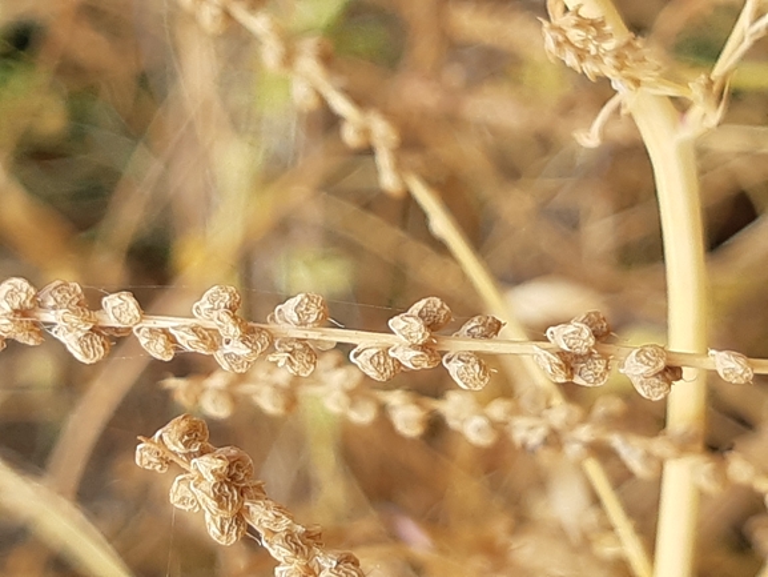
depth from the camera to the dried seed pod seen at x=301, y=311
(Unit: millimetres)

59 millimetres

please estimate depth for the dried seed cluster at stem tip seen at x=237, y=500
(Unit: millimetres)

56 millimetres

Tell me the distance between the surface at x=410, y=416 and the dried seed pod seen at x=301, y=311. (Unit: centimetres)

1.4 centimetres

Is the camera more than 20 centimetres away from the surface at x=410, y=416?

no

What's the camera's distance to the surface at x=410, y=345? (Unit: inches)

2.3 inches

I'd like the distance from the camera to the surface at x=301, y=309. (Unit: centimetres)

5.9 centimetres

